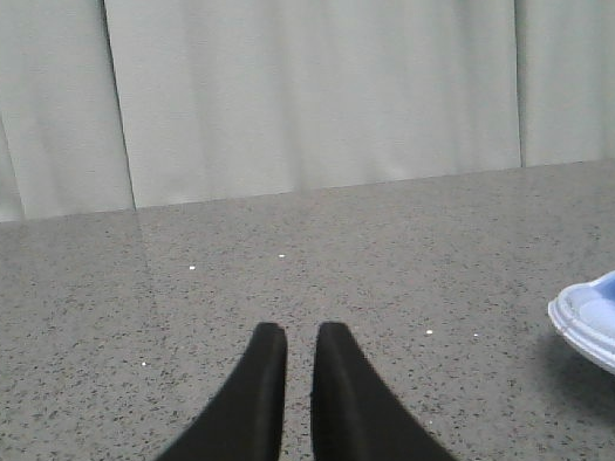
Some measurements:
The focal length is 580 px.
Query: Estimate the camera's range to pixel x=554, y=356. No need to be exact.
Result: around 31 centimeters
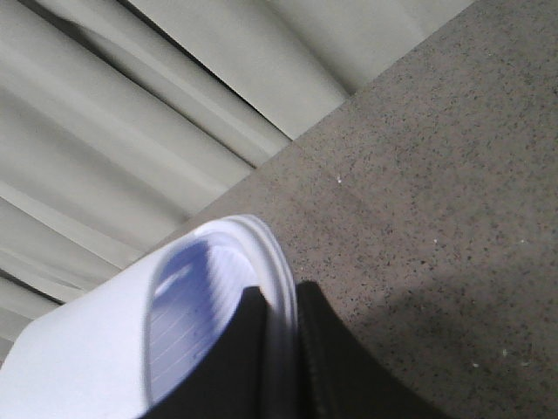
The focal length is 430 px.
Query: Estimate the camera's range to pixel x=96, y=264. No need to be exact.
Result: around 81 centimeters
